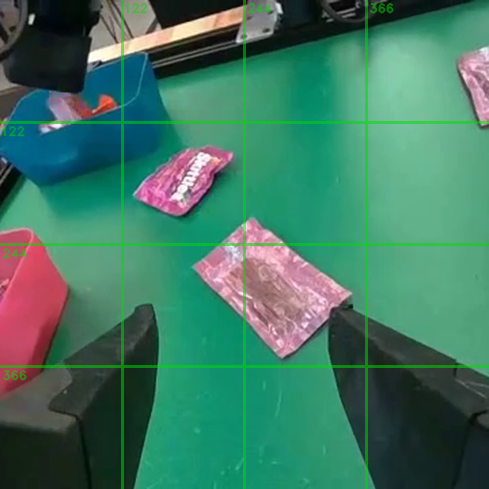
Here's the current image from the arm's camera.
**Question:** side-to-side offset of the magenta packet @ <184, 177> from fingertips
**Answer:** 3.2 centimetres to the left

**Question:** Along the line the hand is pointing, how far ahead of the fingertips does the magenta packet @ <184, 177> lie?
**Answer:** roughly 32.8 centimetres

